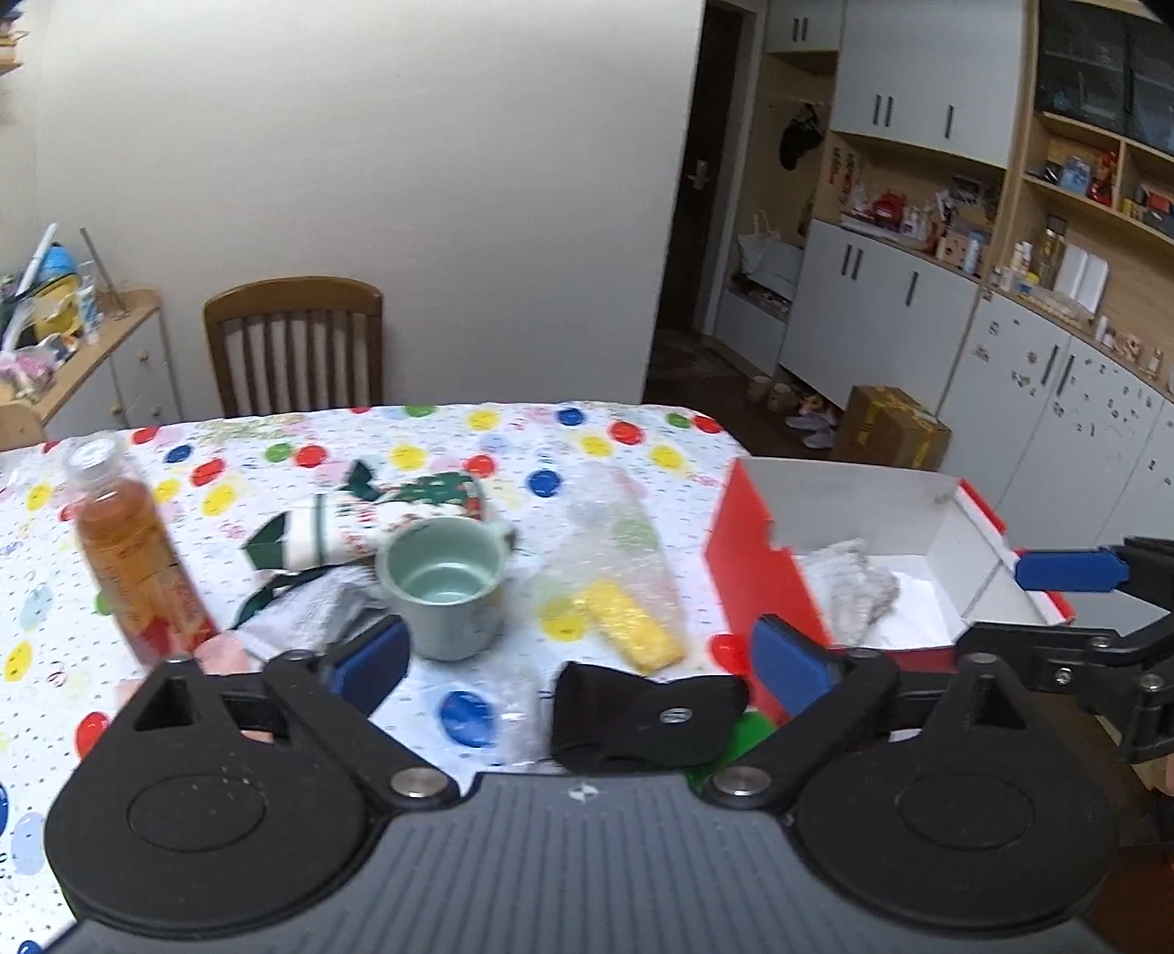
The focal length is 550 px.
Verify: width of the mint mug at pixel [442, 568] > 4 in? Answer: nope
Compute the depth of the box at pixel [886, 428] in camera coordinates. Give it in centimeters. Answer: 174.3 cm
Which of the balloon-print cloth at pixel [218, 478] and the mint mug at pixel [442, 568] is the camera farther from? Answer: the balloon-print cloth
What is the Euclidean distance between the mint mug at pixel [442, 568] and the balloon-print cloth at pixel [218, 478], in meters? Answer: 0.313 m
